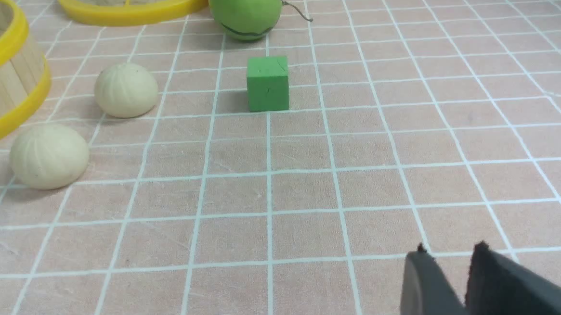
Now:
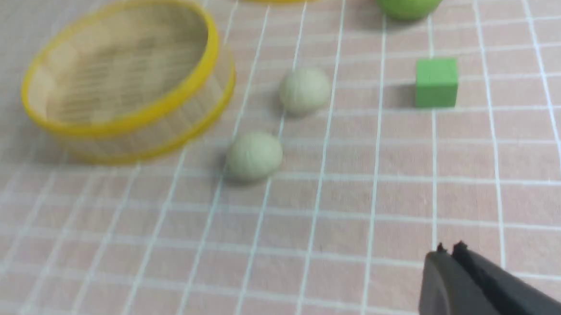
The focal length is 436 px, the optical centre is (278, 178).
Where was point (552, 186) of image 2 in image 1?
[387, 170]
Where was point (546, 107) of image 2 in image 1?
[375, 106]
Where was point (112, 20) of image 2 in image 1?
out of view
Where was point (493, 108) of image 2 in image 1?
[326, 109]
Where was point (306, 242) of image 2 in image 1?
[108, 256]
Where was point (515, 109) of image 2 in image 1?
[347, 109]
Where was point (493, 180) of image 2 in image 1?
[329, 168]
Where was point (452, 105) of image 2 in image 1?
[286, 108]
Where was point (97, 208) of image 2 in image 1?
out of view
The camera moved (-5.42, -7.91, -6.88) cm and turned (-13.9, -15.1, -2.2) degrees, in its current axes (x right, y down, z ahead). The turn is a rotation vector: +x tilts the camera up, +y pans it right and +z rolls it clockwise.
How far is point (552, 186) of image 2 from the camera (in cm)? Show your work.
In image 1: (387, 170)
Lens distortion: small
Without the rotation = (387, 170) rotated by (13.9, 15.1, 2.2) degrees = (531, 61)
Parallax in y = 61 - 186 = -125 px
Pixels from centre = 61 - 178 = -117 px
Depth = (focal length × move down - pixels from centre × move ahead) / parallax = (436 × (-7.91) - (-117) × (-6.88)) / (-125) = (-3448.76 - 804.96) / (-125) = -4253.72 / (-125) = 34.0 cm
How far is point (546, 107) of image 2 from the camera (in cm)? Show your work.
In image 1: (375, 106)
Lens distortion: small
Without the rotation = (375, 106) rotated by (13.9, 15.1, 2.2) degrees = (526, -18)
Parallax in y = -18 - 107 = -125 px
Pixels from centre = -18 - 178 = -196 px
Depth = (focal length × move down - pixels from centre × move ahead) / parallax = (436 × (-7.91) - (-196) × (-6.88)) / (-125) = (-3448.76 - 1348.48) / (-125) = -4797.24 / (-125) = 38.4 cm
